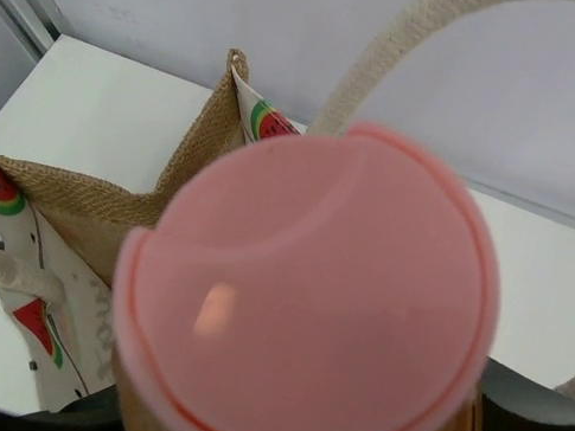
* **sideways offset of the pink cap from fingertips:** left by 0.2 cm
